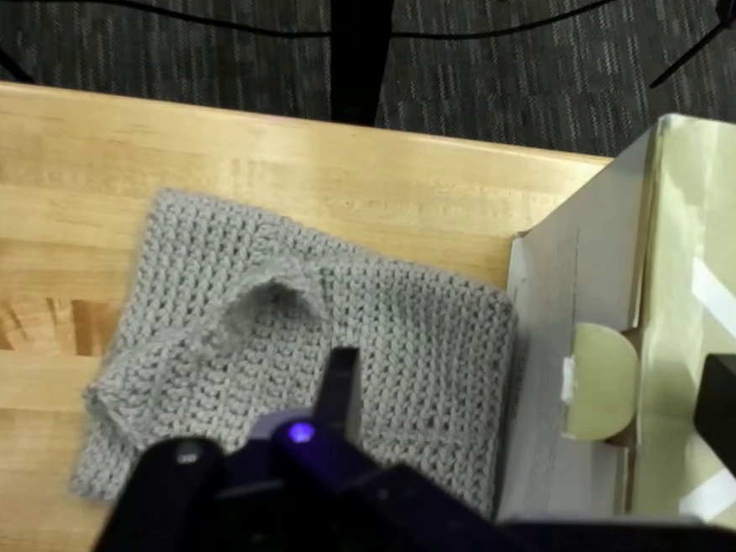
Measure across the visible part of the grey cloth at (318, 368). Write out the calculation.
True size ≈ 18.0 cm
Opposite edges: (112, 342), (502, 392)
Apparent size = sqrt((502 - 112)^2 + (392 - 342)^2) = 393 px
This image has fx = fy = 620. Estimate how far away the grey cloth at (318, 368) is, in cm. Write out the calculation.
Distance from the camera = focal length * true size / apparent size = 620 * 18.0 / 393 = 28.4 cm
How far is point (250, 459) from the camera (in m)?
0.113
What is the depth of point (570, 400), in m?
0.169
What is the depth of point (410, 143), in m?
0.325
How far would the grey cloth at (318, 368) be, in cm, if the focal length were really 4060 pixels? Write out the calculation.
Distance from the camera = focal length * true size / apparent size = 4060 * 18.0 / 393 = 186.0 cm
